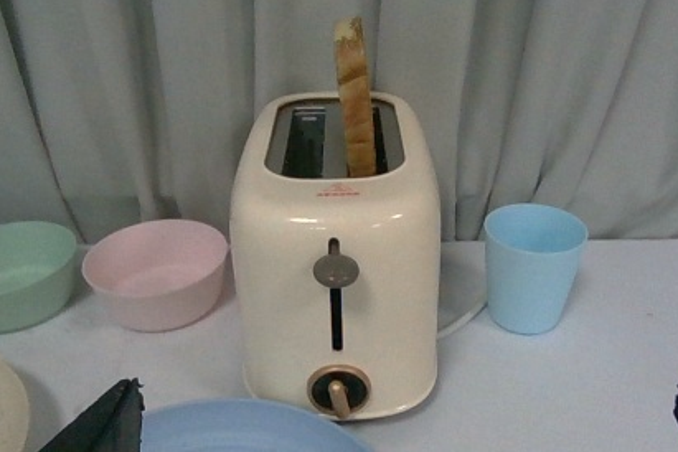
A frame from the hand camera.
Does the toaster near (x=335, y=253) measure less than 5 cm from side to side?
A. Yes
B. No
B.
